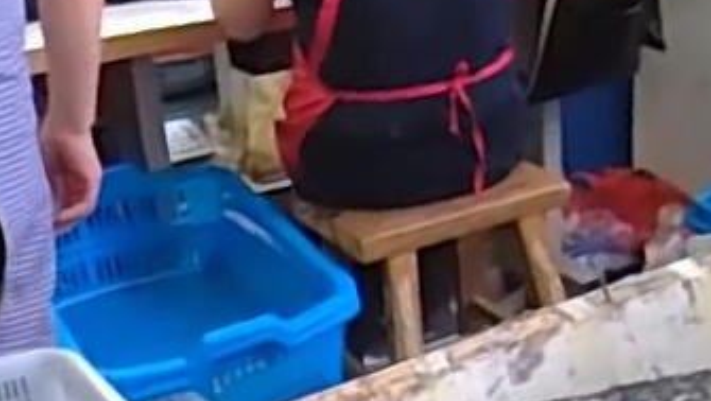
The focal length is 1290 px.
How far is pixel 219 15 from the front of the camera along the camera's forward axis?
202.7 centimetres

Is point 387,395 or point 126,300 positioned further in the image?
point 126,300

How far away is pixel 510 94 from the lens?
81.49 inches

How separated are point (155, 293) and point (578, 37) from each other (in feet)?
3.183

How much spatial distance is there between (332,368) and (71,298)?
60.0 centimetres

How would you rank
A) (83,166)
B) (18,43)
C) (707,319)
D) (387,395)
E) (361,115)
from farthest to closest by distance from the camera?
1. (361,115)
2. (83,166)
3. (18,43)
4. (707,319)
5. (387,395)

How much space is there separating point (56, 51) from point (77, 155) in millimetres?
133

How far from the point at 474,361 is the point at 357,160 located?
121.8cm

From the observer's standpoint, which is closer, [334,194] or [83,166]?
[83,166]

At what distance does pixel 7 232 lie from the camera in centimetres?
134.5

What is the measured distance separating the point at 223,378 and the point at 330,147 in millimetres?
401

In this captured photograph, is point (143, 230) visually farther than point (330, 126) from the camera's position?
Yes

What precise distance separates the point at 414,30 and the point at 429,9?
1.46 inches

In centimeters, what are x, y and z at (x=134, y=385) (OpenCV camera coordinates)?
(-30.1, 25.2, 176.9)

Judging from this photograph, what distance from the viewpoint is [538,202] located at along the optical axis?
2.099 m

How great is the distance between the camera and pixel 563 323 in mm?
767

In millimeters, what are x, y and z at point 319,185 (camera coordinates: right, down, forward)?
(-55, -22, 1993)

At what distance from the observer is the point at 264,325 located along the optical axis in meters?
1.756

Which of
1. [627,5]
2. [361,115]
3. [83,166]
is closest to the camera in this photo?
[83,166]

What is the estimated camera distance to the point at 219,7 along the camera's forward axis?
200.6 centimetres

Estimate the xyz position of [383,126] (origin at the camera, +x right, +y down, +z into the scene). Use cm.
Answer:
(4.1, -11.0, 193.1)

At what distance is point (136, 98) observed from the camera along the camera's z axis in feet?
7.153

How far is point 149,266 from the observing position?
7.373ft
